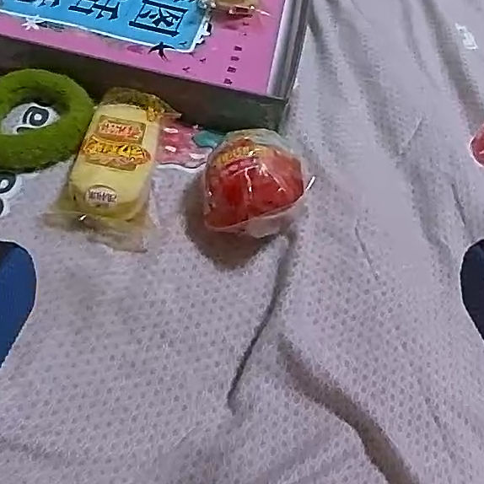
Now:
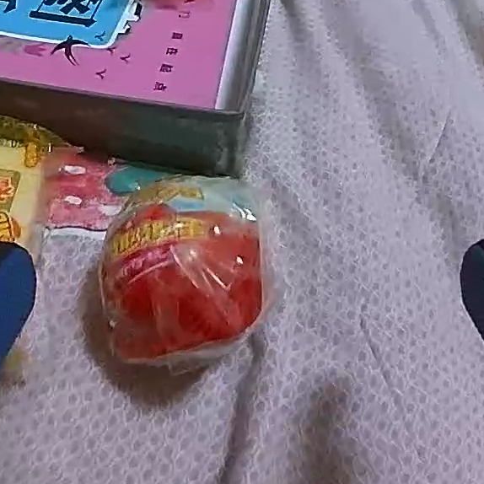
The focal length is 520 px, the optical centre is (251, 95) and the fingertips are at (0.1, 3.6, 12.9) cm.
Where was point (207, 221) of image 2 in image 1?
[272, 148]
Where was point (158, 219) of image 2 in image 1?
[246, 146]
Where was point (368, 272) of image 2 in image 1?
[361, 202]
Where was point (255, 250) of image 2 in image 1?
[298, 168]
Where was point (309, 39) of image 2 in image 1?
[329, 58]
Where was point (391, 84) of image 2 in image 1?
[385, 93]
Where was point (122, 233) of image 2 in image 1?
[223, 154]
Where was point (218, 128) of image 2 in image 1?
[269, 107]
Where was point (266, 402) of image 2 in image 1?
[295, 271]
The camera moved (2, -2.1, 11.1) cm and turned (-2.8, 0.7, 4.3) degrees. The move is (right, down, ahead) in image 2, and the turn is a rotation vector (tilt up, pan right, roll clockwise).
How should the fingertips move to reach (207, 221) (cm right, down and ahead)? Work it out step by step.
Same point in image 1: (272, 148)
Lens distortion: small
Without the rotation = (272, 148) rotated by (2.8, -0.7, -4.3) degrees = (269, 121)
Parallax in y = 121 - 221 = -100 px
Pixels from centre = 121 - 95 = 26 px
Depth = (focal length * move down - pixels from centre * move ahead) / parallax = (520 * (-2.1) - 26 * 11.1) / (-100) = (-1092 - 288.6) / (-100) = -1380.6 / (-100) = 13.8 cm
Right of the camera = (x - centre x) * depth / focal length = (207 - 251) * 13.8 / 520 = -1.2 cm
Down from the camera = (y - centre y) * depth / focal length = (221 - 95) * 13.8 / 520 = 3.3 cm
Offset = (right, down, depth) - fingertips = (-1.2, 3.3, 13.8) - (0.1, 3.6, 12.9) = (-1.3, -0.3, 0.9) cm
Would the fingertips close on that exact spot? maybe
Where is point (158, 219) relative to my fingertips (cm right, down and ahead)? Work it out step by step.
Same point in image 1: (246, 146)
Lens distortion: small
Without the rotation = (246, 146) rotated by (2.8, -0.7, -4.3) degrees = (243, 121)
Parallax in y = 121 - 219 = -98 px
Pixels from centre = 121 - 95 = 26 px
Depth = (focal length * move down - pixels from centre * move ahead) / parallax = (520 * (-2.1) - 26 * 11.1) / (-98) = (-1092 - 288.6) / (-98) = -1380.6 / (-98) = 14.1 cm
Right of the camera: about -2.6 cm
Down from the camera: about 3.5 cm
Offset = (right, down, depth) - fingertips = (-2.6, 3.5, 14.1) - (0.1, 3.6, 12.9) = (-2.7, -0.1, 1.2) cm
Would the fingertips close on that exact spot? maybe
